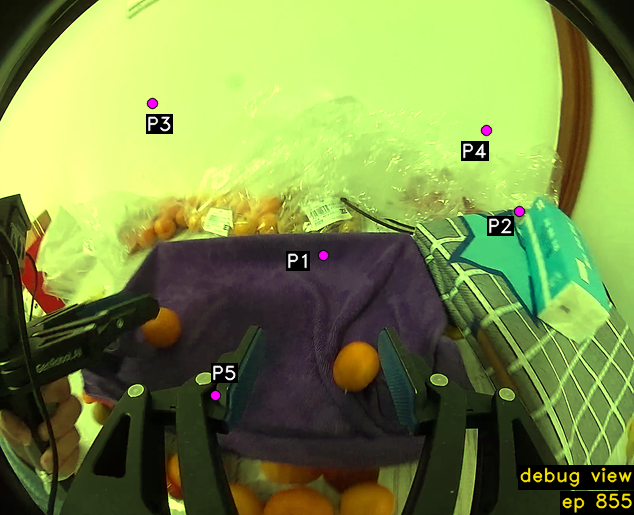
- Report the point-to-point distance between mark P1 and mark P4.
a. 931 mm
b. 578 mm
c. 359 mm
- c
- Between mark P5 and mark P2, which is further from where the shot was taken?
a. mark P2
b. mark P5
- a
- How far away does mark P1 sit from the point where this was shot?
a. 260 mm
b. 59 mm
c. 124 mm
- a
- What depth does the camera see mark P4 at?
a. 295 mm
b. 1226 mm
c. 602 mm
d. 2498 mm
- a
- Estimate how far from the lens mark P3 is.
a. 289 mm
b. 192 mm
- a
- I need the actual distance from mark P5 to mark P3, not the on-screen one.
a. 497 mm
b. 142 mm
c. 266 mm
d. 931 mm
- a
